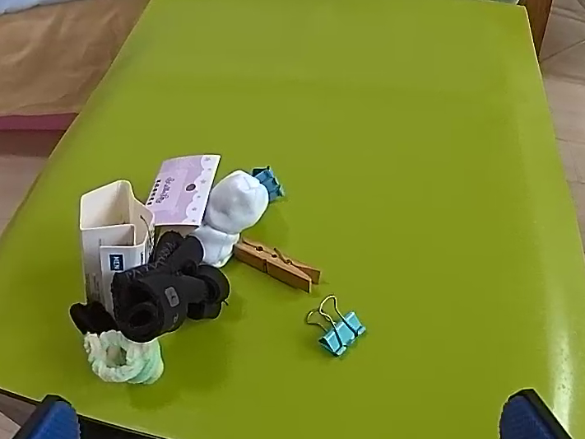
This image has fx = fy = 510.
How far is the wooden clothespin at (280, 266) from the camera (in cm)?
34.2
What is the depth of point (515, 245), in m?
0.336
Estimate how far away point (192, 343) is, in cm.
30.4
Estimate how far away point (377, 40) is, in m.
0.505
